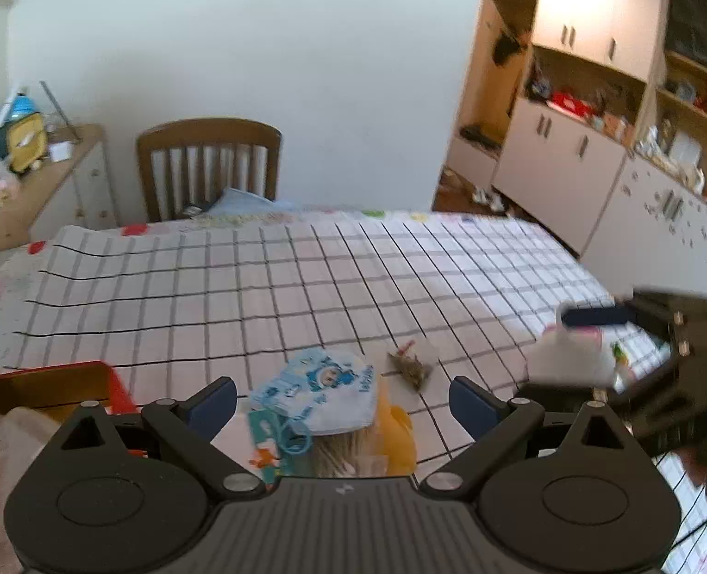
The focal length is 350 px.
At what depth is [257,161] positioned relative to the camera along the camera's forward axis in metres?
0.987

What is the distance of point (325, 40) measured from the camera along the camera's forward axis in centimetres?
90.0

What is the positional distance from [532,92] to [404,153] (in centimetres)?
163.8

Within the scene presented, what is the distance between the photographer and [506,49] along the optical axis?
2.282 metres

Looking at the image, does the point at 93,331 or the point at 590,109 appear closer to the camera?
the point at 93,331

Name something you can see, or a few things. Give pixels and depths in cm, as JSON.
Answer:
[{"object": "white bottle", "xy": [568, 360], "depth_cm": 28.3}, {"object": "wooden chair", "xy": [208, 168], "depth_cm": 100.0}, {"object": "flat printed pack", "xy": [265, 440], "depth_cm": 23.3}, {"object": "light blue printed pack", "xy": [322, 390], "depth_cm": 26.8}]

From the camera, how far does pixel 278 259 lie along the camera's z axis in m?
0.441

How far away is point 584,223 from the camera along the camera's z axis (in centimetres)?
186.4

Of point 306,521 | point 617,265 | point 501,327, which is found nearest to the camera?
point 306,521

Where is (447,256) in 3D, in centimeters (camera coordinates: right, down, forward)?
(14.3, -4.7, 51.2)

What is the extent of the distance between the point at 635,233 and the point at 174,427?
2.259 meters

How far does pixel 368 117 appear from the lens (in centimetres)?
113.4

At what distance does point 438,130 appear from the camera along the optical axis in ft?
4.147

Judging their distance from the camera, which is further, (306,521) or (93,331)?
(93,331)

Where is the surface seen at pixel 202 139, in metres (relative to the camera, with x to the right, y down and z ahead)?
(-0.443, -0.439, 0.891)

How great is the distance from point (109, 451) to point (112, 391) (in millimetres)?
181

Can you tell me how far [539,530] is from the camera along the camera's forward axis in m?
0.038

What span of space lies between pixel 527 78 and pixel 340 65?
1.914 meters
